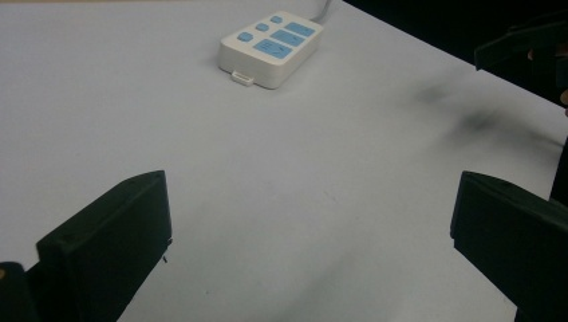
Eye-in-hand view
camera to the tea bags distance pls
I can't find the tea bags in this picture.
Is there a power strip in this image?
Yes
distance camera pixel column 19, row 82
Pixel column 19, row 82 sits about 22.4 centimeters away.
